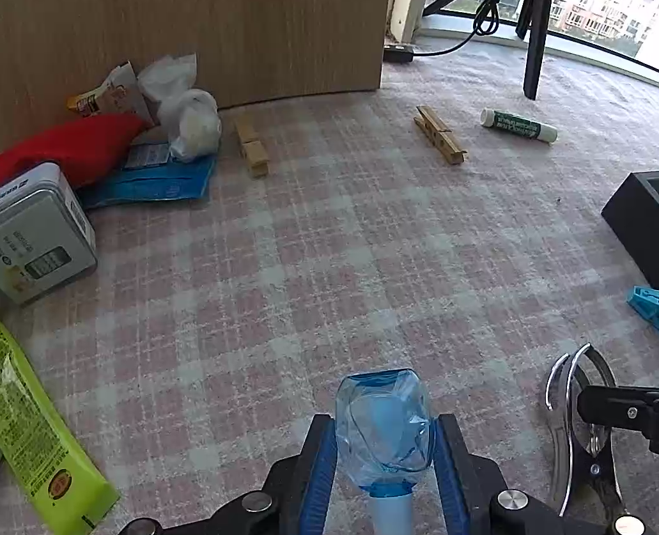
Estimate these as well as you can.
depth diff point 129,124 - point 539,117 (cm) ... -9
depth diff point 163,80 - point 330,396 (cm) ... 7
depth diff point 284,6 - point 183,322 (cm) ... 6
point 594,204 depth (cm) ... 25
